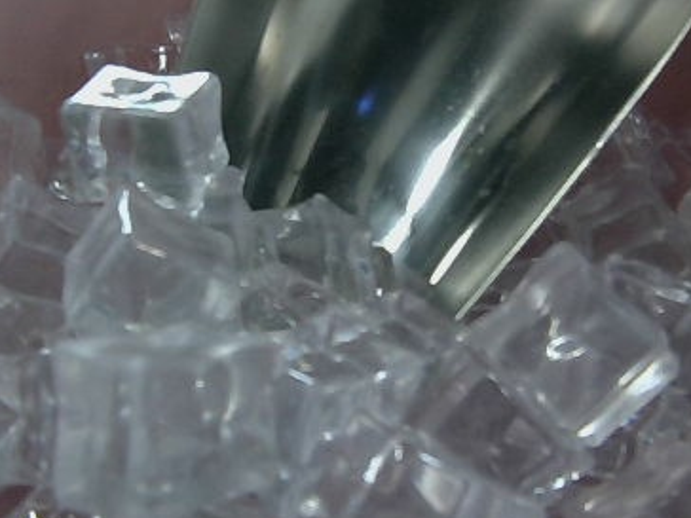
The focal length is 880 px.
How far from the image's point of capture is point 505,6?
17.0cm

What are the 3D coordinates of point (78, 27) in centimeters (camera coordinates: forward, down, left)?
(21.1, -5.6, 6.5)

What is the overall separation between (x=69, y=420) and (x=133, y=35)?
141 millimetres

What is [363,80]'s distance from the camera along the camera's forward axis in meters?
0.177

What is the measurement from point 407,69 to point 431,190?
2.5 centimetres

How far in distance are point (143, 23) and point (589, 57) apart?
114mm

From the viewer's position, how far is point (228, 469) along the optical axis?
0.111 metres

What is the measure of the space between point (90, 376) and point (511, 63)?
103 millimetres

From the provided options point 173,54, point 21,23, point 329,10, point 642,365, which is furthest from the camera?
point 173,54

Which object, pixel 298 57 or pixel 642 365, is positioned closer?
pixel 642 365

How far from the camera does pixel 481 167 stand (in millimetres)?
174

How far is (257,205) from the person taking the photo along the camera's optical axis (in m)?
0.185

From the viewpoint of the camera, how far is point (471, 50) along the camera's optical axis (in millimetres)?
172

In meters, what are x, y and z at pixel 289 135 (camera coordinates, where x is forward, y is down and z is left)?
(0.181, -0.025, 0.012)

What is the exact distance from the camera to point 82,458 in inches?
4.45

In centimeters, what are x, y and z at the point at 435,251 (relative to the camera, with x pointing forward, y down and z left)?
(17.6, -0.2, -1.8)

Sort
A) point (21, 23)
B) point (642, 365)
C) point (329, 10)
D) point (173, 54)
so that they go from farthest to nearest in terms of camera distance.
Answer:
point (173, 54), point (21, 23), point (329, 10), point (642, 365)

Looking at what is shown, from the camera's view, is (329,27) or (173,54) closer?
(329,27)

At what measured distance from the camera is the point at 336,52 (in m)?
0.177

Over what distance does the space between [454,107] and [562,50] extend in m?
0.023

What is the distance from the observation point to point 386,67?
0.176 metres
